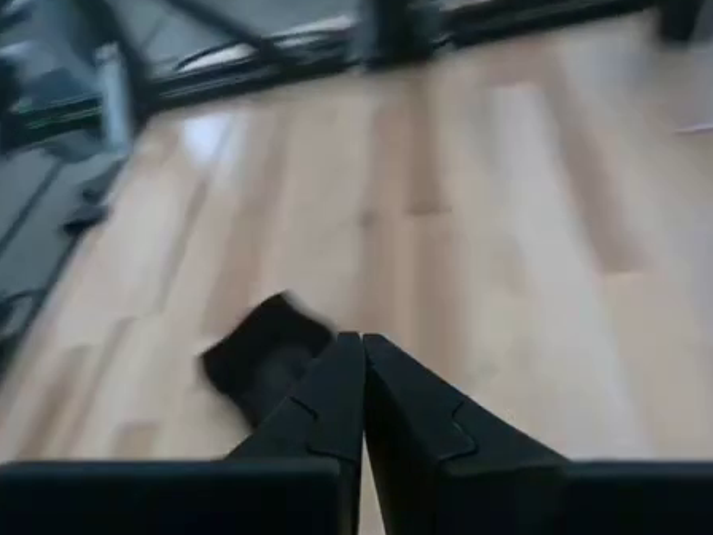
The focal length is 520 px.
Looking at the spot at pixel 545,179 and the spot at pixel 145,128, the one further back is the spot at pixel 145,128.
The spot at pixel 568,218 is at a depth of 446 millimetres.
Of the spot at pixel 179,140 and the spot at pixel 699,78, the one nearer the lens is the spot at pixel 699,78.
The spot at pixel 389,507 lies at roughly 84 millimetres from the camera.
